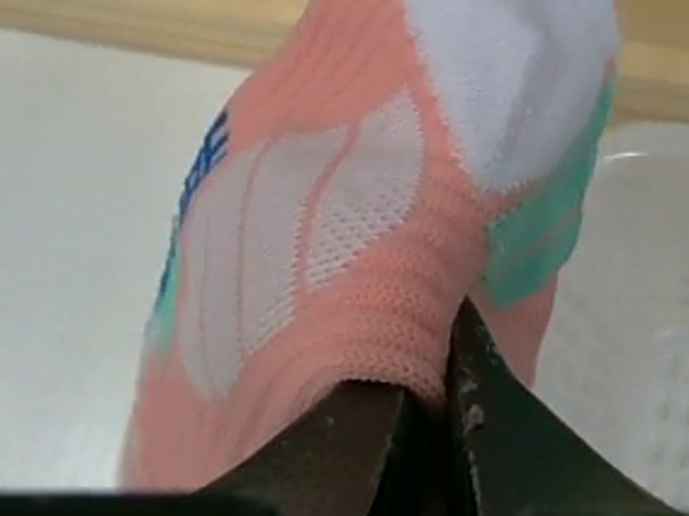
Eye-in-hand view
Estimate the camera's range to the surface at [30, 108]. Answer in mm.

472 millimetres.

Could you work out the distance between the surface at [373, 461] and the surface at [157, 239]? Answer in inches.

14.0 inches.

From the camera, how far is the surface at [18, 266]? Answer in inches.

17.6 inches.

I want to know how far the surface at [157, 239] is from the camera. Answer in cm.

43.2 centimetres.

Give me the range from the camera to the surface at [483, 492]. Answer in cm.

7.7 centimetres.

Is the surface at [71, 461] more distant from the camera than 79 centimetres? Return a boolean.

False

